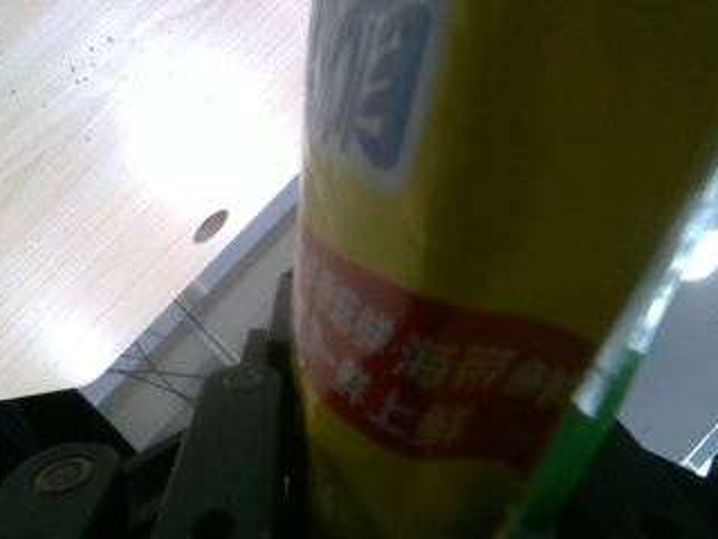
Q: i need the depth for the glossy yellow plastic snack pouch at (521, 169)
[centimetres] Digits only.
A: 4.7
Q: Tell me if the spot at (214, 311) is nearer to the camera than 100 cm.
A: no
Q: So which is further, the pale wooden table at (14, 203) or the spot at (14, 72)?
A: pale wooden table at (14, 203)
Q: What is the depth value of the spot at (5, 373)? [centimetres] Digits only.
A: 47.2
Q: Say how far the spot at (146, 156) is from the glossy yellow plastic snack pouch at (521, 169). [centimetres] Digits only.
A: 36.9
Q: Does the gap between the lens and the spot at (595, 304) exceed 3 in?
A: no
